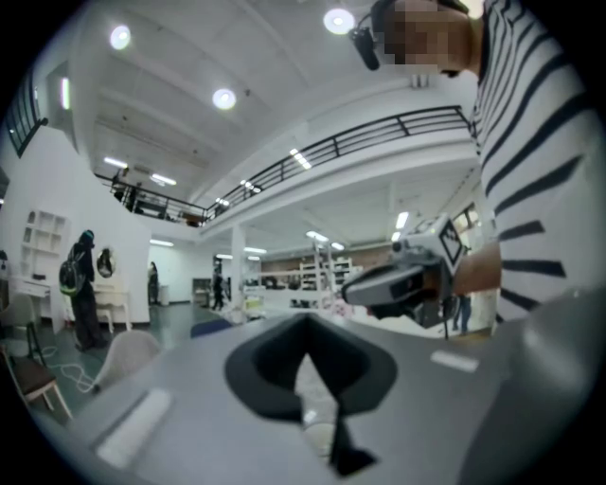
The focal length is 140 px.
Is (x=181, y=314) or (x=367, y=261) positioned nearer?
(x=181, y=314)

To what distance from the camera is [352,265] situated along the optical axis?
21.653 ft

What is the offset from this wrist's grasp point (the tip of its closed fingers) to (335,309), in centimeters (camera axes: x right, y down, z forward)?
(61.2, 126.8, 250.5)

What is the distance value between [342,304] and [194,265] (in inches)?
224.79

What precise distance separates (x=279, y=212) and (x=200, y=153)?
16.235 feet

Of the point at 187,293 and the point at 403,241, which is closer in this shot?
the point at 403,241

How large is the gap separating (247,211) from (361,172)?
259.7 centimetres

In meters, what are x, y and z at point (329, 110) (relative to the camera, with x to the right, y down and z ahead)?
(0.646, -3.409, 2.887)

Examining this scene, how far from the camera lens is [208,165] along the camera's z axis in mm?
5168

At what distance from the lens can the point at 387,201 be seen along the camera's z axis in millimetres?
2941

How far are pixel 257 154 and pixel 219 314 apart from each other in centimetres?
569.3

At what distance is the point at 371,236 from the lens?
225.98 inches

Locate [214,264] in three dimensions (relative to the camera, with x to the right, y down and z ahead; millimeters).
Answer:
(-3908, 994, 5609)

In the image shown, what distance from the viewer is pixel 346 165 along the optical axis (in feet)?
6.731

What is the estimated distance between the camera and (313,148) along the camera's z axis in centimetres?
277.1

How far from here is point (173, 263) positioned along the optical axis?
427.4 centimetres

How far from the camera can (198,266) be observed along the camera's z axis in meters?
5.086

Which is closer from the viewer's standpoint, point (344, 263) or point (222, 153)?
point (222, 153)

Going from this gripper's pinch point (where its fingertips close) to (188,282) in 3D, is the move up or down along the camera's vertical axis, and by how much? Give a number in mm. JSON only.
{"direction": "down", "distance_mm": 1561}

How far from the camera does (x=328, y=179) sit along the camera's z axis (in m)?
2.296

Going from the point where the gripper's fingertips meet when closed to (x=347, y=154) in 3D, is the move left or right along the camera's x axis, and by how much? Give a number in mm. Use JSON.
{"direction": "right", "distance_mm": 697}

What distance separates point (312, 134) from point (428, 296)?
4.008 m

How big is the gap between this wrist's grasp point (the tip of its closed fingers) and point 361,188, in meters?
2.479

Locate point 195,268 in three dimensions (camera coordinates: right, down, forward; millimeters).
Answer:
(-4426, 1084, 4969)

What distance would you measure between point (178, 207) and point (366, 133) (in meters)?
6.386

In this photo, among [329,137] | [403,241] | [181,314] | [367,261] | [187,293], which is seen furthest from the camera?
[367,261]

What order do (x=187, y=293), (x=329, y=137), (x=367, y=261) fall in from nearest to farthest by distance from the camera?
1. (x=329, y=137)
2. (x=187, y=293)
3. (x=367, y=261)
